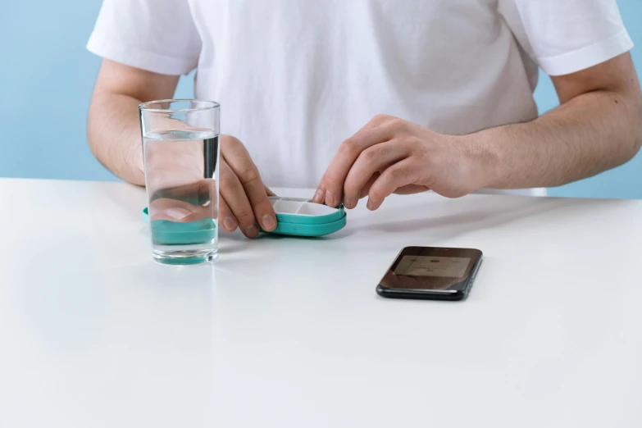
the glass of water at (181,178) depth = 1.09 meters.
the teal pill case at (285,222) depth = 1.16 meters.
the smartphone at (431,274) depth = 1.03 meters.
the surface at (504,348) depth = 0.90 meters.
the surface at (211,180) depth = 1.10 meters.
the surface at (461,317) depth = 0.96 meters.
